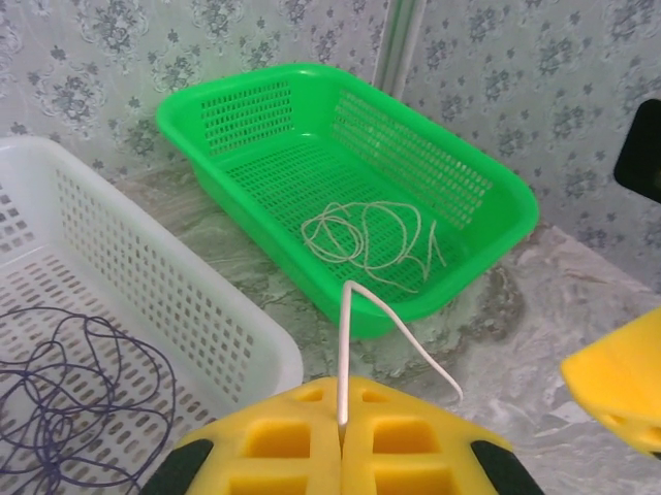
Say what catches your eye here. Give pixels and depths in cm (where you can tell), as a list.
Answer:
- white basket (154, 279): 31.8 cm
- whitish coil (368, 237): 46.5 cm
- whitish cable (345, 330)
- dark purple cable (79, 392)

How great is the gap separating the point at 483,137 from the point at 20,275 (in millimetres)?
630

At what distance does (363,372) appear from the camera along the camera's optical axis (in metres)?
0.360

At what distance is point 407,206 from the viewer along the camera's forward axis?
1.657 feet

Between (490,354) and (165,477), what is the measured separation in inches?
15.11

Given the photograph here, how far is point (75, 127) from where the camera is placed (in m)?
0.438

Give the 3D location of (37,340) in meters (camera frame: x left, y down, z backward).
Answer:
(0.247, 0.077, -0.333)

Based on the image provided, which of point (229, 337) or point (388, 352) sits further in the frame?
point (388, 352)

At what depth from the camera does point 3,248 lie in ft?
1.216

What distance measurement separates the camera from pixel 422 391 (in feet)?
1.167

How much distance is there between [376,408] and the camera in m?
0.073

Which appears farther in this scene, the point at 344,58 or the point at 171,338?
the point at 344,58

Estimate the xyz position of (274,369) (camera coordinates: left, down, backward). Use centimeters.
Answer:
(3.8, 7.5, -24.9)

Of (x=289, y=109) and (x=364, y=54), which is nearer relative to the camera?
(x=289, y=109)

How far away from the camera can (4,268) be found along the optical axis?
372mm

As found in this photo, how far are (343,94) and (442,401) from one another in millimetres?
401

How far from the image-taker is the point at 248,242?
44.6cm

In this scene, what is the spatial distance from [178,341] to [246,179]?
0.795ft
